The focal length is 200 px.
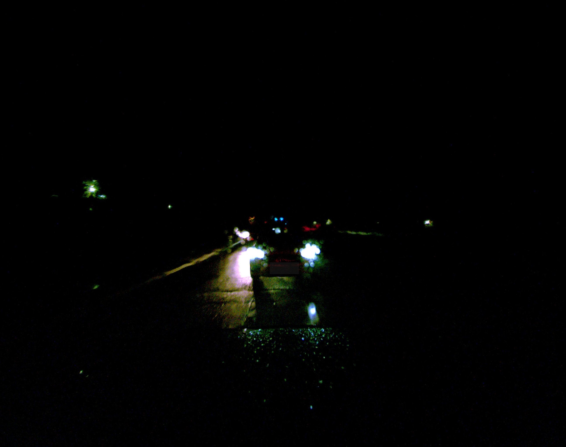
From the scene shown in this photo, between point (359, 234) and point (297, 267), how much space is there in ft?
59.4

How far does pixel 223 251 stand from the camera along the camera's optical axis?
13308mm

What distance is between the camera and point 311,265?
542 centimetres

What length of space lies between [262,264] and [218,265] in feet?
14.4

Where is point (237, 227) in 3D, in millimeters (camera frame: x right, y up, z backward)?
(-15613, -551, -66487)

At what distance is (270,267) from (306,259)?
1.10 meters

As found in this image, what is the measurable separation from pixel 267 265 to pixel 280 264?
35 cm

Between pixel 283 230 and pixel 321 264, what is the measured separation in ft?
8.29

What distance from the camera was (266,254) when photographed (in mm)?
5155

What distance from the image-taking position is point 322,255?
10.5 meters

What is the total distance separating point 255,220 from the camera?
71.7 metres

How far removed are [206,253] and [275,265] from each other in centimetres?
742

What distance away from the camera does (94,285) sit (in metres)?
5.83

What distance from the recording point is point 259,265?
16.4 ft

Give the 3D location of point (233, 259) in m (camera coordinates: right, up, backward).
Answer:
(-2.54, -1.70, -10.03)

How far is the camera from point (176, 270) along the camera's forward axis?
24.2 ft

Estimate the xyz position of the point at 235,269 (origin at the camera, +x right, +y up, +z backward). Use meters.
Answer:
(-1.91, -1.70, -7.80)

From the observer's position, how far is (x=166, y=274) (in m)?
6.75
